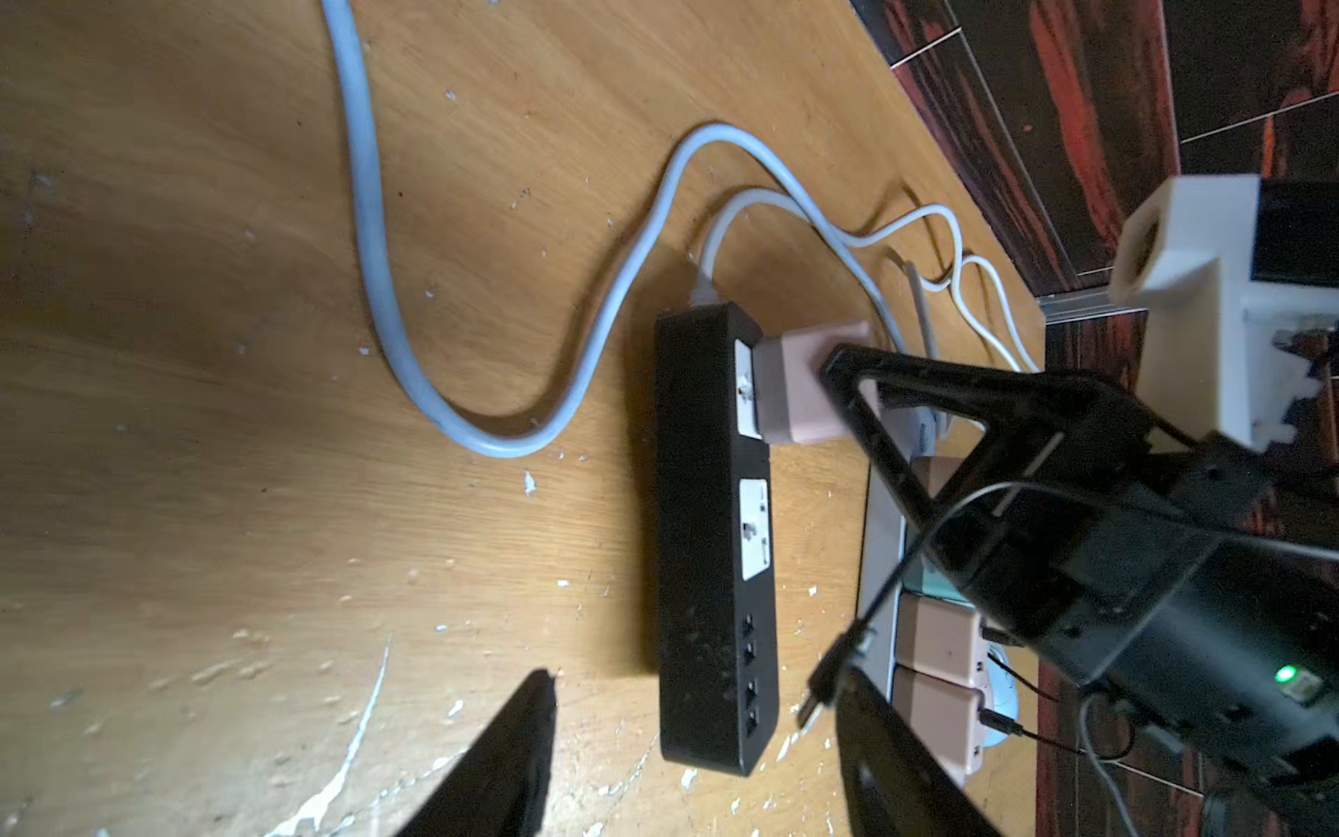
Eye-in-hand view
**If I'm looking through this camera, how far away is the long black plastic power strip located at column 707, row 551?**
I'd estimate 17.1 centimetres.

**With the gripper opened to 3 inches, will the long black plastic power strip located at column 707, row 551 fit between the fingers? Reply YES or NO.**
YES.

